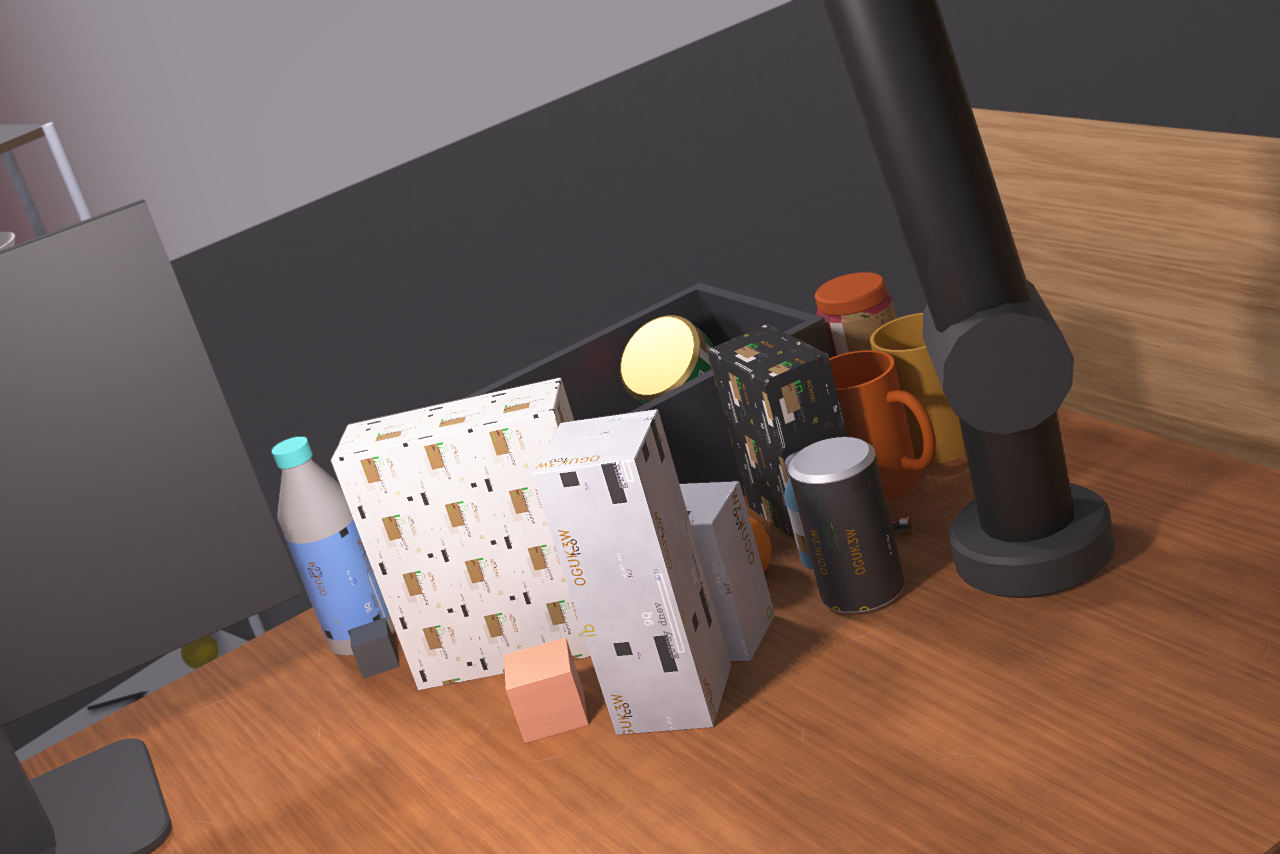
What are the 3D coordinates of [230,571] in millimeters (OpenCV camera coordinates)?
(-312, 110, 1295)

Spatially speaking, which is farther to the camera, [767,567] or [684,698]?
[767,567]

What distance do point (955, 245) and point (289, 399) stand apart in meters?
3.289

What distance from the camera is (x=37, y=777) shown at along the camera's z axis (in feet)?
4.496

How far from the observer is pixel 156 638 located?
1.286m

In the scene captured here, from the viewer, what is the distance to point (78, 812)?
4.286ft

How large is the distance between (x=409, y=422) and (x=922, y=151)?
439 millimetres

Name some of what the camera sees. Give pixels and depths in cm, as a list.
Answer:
- can (847,525): 125.2 cm

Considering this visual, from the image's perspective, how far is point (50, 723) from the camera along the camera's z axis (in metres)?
3.068

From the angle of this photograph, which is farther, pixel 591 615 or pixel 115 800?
pixel 115 800

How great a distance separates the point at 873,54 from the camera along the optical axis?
110.5 centimetres

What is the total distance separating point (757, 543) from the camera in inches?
53.00

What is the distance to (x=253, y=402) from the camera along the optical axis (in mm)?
4306

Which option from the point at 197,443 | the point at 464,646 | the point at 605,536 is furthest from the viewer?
the point at 464,646

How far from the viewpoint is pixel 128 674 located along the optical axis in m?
3.159

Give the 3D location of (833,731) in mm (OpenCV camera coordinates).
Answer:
(133, 209, 1165)

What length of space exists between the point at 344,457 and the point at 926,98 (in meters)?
0.498

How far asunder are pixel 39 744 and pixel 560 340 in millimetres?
1631
